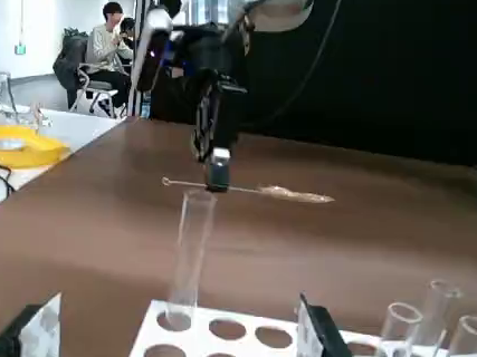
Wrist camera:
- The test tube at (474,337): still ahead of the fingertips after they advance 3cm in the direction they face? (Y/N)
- Y.
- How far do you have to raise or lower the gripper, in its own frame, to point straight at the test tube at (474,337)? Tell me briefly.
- Move the gripper 3.4cm down.
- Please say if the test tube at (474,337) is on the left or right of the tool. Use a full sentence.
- To grasp the test tube at (474,337), the jaws have to slide right.
